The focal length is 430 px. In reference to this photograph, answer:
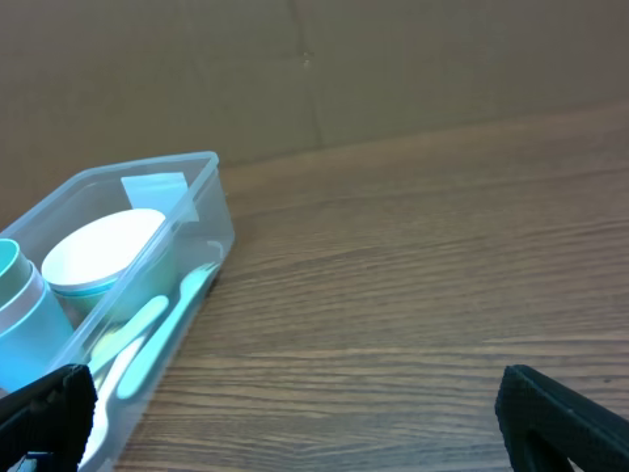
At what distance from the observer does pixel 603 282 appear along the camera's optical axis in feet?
1.05

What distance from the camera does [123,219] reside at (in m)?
0.42

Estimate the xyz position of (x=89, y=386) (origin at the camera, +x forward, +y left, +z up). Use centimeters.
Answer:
(9.2, 5.1, -3.4)

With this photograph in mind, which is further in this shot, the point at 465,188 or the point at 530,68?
the point at 530,68

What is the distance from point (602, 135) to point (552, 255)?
22.5 cm

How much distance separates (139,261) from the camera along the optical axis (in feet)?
0.96

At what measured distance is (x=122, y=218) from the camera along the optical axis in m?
0.42

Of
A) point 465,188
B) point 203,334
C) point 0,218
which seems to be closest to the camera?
point 203,334

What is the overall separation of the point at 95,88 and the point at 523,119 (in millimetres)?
601

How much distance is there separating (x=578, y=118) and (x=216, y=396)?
522mm

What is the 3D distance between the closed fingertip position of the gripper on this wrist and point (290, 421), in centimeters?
20.3

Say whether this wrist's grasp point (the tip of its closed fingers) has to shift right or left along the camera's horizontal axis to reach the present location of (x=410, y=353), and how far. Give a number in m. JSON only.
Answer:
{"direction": "right", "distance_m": 0.073}

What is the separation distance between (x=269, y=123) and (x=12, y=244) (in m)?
0.40

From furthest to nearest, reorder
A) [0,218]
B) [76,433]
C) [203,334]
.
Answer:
[0,218] → [203,334] → [76,433]

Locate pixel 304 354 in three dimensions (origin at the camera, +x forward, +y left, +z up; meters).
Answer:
(0.321, 0.008, -0.089)

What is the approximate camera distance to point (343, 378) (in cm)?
29.8

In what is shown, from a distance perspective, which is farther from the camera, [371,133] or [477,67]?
[371,133]

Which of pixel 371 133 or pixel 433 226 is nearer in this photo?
pixel 433 226

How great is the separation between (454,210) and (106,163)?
553mm

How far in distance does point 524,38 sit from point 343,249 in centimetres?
35.5

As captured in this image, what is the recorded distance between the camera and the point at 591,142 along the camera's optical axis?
0.48 meters

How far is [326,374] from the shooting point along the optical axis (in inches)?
11.91

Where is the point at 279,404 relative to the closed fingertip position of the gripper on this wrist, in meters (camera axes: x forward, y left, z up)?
(0.195, 0.018, -0.081)

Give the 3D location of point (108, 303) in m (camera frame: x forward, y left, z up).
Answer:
(0.261, 0.131, -0.043)

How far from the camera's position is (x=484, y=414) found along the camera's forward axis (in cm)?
25.7

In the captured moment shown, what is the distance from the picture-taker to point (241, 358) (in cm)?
33.1

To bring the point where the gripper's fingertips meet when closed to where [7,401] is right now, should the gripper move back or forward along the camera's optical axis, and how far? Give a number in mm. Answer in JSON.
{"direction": "back", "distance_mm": 25}
